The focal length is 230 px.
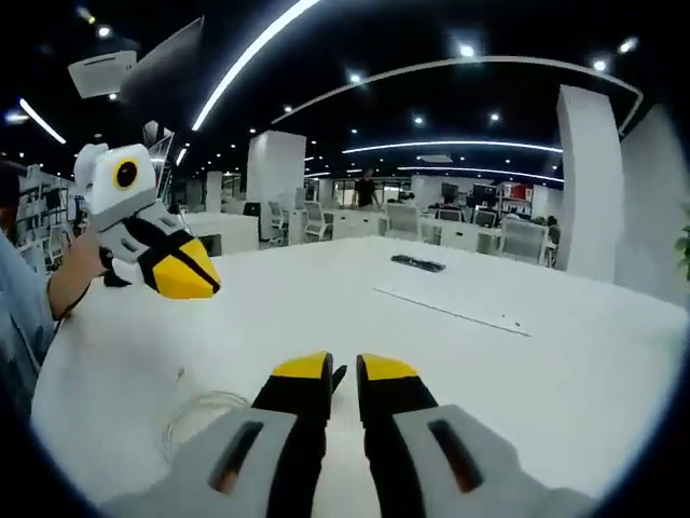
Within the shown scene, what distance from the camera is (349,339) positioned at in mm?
270

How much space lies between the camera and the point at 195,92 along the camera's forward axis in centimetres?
258.7

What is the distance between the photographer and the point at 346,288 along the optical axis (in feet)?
1.427

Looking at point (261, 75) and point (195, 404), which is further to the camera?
point (261, 75)

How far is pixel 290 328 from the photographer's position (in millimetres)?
287

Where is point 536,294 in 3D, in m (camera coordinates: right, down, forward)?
(0.455, 0.085, 0.392)

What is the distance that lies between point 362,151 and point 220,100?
373.0 centimetres

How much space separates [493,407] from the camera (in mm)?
142

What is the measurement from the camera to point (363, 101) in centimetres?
348.8

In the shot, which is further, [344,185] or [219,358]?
[344,185]

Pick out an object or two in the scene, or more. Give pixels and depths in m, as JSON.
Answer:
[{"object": "long thin flat strip", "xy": [453, 313], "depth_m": 0.333}]

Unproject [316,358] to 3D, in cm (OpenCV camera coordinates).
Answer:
(-1.5, 5.5, 11.5)

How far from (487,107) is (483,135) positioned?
1074mm

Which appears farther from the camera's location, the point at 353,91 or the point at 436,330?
the point at 353,91

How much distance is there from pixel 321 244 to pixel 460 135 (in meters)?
4.713

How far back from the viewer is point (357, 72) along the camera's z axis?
249.5 centimetres

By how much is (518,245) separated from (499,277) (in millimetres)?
1489

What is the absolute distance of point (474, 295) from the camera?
1.325ft
